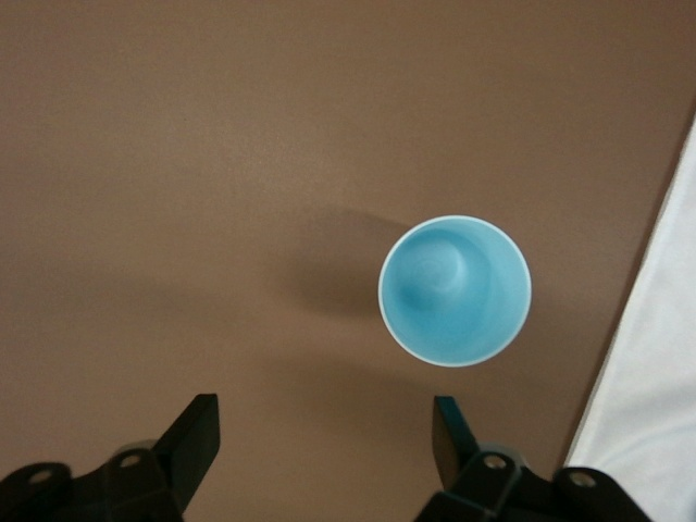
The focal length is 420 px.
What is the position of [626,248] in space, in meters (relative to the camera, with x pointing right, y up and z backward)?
(0.191, 0.012, -0.290)

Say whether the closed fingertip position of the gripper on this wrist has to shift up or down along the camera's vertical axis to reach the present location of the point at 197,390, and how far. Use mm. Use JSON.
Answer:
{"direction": "down", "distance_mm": 27}

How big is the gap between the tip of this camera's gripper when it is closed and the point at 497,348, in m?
0.102

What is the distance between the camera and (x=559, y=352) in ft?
0.969

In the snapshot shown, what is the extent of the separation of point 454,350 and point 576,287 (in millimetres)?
121

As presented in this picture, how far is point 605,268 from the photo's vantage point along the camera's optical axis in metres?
0.291

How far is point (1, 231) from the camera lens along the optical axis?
0.290m

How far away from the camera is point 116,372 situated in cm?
29.7

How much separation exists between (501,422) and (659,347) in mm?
122

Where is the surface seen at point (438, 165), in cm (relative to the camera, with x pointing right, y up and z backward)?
(5.9, 6.8, -28.7)

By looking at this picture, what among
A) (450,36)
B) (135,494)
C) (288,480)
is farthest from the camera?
(288,480)

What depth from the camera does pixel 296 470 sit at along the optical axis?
0.301 m

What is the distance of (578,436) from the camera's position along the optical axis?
0.299 m

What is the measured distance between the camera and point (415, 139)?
28.6cm

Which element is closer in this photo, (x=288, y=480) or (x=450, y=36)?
(x=450, y=36)

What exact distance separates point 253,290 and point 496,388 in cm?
18.4

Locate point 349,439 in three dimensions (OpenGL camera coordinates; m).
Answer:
(-0.001, -0.124, -0.300)

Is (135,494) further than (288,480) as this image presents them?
No

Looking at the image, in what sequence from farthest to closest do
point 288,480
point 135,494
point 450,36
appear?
point 288,480 > point 450,36 > point 135,494

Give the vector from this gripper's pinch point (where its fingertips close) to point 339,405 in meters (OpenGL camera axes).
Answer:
(0.002, -0.037, -0.134)

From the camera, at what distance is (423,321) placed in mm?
280

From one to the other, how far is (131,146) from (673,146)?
0.370 meters

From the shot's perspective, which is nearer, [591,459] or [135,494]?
[135,494]

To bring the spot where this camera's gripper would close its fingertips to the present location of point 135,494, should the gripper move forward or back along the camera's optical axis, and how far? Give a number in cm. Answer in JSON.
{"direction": "back", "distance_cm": 7.4}

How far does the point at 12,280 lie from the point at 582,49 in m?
0.422

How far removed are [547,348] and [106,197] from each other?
325 millimetres

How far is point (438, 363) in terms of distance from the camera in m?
0.216
